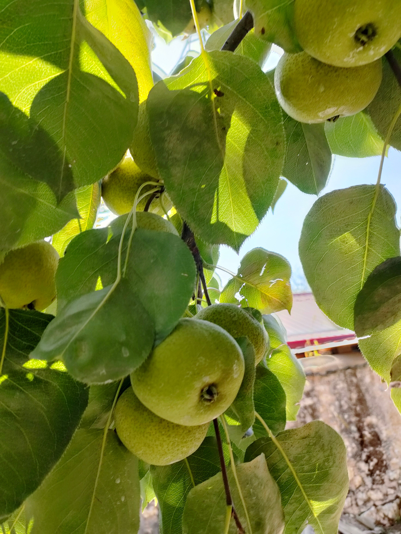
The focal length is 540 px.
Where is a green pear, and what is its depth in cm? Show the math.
Location: (191, 374)
Endpoints: (147, 407), (235, 339)
Size in the image = √((235 - 147)² + (407 - 339)²) = 111 px
True size ≈ 6.0 cm
Depth = focal length × true size / size in the image = 540 × 6.0 / 111 = 29.2 cm
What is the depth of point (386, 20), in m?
0.288
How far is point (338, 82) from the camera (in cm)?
32.2
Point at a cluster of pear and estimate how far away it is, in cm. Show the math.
Location: (186, 384)
Endpoints: (132, 451), (246, 310)
Size in the image = √((246 - 132)² + (451 - 310)²) = 181 px
True size ≈ 10.1 cm
Depth = focal length × true size / size in the image = 540 × 10.1 / 181 = 30.1 cm
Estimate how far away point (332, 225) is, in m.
0.385
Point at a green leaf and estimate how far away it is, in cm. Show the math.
Location: (218, 146)
Endpoints: (210, 53), (231, 246)
Size in the image = √((231 - 210)² + (246 - 53)²) = 194 px
True size ≈ 12.4 cm
Depth = focal length × true size / size in the image = 540 × 12.4 / 194 = 34.5 cm
